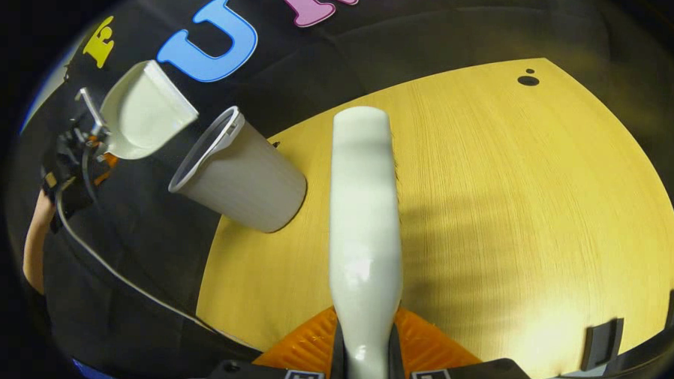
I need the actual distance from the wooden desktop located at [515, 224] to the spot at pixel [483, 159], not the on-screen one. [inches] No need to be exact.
5in
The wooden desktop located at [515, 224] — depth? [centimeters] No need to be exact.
25cm
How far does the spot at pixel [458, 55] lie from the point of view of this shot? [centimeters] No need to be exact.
49cm
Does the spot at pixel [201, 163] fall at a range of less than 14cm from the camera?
no
